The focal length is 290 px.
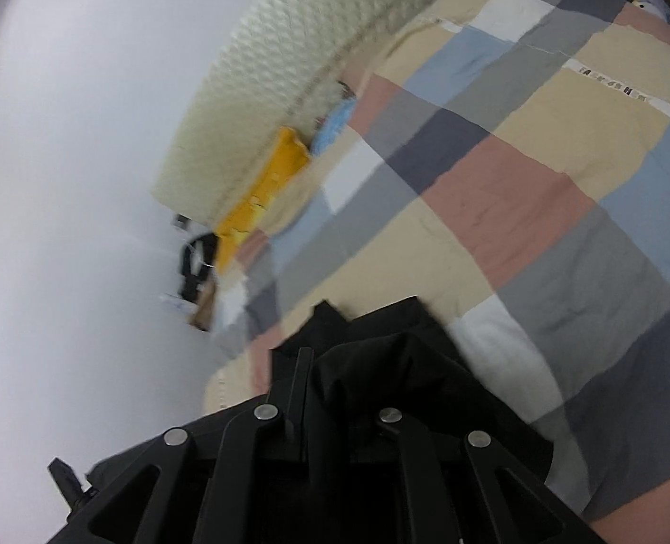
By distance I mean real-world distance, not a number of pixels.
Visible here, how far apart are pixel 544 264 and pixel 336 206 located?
1.695 feet

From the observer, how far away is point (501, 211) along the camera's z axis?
35.0cm

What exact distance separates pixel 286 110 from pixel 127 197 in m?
1.022

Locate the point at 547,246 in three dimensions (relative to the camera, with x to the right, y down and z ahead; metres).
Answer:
(0.251, -0.032, 0.277)

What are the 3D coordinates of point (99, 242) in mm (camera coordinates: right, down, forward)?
(-1395, -190, 1308)

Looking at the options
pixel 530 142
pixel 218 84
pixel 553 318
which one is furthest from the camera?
pixel 218 84

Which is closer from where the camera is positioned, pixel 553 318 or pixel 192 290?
pixel 553 318

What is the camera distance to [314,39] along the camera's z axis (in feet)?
2.477

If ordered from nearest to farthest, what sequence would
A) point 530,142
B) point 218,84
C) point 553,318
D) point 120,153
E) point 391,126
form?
point 553,318
point 530,142
point 391,126
point 218,84
point 120,153

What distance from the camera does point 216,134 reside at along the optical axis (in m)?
1.023

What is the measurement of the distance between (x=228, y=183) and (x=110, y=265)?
0.895 metres

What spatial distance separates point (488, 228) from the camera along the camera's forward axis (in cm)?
35.9

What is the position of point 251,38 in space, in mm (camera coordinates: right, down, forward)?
(-281, -812, 739)

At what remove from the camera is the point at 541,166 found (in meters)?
0.314

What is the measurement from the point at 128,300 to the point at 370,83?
155.3 centimetres

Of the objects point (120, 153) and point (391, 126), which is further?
point (120, 153)

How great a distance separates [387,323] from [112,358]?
56.60 inches

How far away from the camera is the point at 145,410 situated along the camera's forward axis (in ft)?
3.619

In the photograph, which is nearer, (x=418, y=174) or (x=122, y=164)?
(x=418, y=174)

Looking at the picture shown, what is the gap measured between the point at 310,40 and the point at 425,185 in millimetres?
729

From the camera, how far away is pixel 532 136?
0.335 m

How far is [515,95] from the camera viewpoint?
371mm

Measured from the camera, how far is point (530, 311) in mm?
271
